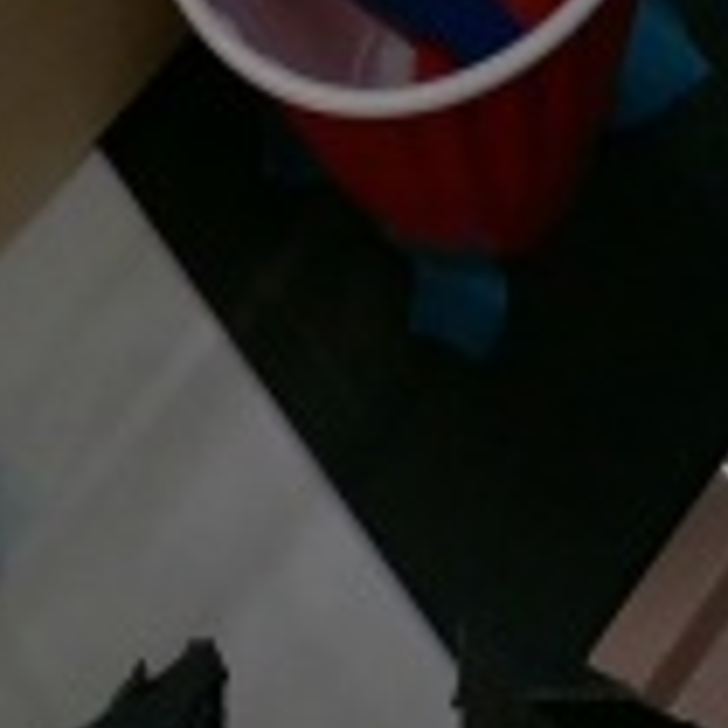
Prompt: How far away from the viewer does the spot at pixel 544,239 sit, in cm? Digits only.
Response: 27.8

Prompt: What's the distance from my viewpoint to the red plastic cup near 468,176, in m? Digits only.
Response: 0.218

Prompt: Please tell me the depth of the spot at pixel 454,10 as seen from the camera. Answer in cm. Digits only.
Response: 23.8

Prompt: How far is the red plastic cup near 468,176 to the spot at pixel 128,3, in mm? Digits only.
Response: 116

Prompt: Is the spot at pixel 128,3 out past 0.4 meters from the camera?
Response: No.

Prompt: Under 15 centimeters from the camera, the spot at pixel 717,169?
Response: No.

